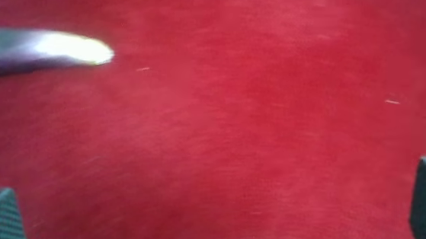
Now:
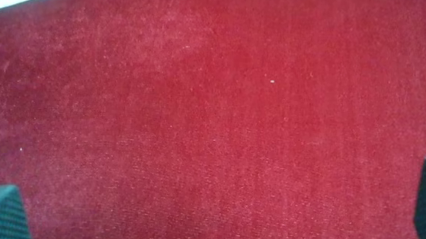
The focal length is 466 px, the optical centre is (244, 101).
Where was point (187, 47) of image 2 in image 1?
[324, 37]
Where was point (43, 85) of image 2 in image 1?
[183, 21]
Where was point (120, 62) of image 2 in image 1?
[256, 26]
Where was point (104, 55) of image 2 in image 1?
[245, 15]
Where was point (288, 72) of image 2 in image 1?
[413, 101]
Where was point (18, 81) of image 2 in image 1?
[164, 9]
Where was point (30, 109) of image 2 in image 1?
[165, 38]
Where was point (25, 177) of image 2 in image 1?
[138, 94]
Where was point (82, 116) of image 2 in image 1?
[205, 61]
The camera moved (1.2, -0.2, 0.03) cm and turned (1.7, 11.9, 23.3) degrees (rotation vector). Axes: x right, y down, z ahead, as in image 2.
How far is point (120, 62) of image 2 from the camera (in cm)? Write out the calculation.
In image 1: (256, 26)
Lens distortion: small
With the camera's turn undone = (256, 26) rotated by (-1.7, -11.9, -23.3) degrees = (132, 59)
Disparity in x = 132 − 120 = 12 px
Pixels from centre = 132 − 244 = -112 px
Depth = (focal length × move right − pixels from centre × move ahead) ÷ disparity = (466 × 1.2 − (-112) × 0.03) ÷ 12 = (559.2 − (-3.36)) ÷ 12 = 562.56 ÷ 12 = 46.9 cm
